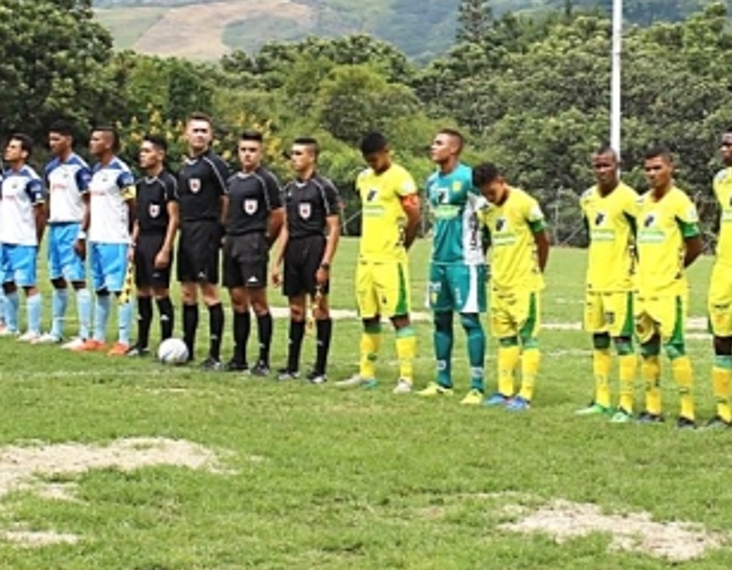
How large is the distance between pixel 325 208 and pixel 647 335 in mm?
3111

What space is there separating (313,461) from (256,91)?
44.6 m

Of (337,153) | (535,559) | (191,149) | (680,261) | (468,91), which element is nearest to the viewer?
(535,559)

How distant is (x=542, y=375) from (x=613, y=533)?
6414mm

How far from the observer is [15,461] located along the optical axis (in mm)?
9145

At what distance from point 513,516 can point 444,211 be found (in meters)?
4.66

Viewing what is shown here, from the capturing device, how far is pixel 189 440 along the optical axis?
9.90 m

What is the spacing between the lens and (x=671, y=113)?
45.5 m

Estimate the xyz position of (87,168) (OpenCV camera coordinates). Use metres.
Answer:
(-2.75, -1.16, 15.43)

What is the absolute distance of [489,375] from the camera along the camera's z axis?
13.9 meters

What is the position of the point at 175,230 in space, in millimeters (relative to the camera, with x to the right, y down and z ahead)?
(-1705, -492, 13892)

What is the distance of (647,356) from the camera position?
1131cm

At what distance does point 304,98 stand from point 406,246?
129 ft

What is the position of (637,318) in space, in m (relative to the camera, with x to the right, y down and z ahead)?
(2.02, 0.25, 11.19)

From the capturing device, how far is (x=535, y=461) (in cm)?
944

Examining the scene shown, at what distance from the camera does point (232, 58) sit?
207 feet

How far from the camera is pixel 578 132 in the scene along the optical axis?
44.5 metres

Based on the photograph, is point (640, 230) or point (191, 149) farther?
point (191, 149)

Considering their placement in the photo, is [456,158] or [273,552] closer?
[273,552]

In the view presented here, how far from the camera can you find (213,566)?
6784 millimetres

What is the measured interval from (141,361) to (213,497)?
6088 mm

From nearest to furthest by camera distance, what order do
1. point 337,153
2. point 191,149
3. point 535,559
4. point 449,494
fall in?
point 535,559, point 449,494, point 191,149, point 337,153

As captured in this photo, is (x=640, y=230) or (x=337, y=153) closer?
(x=640, y=230)
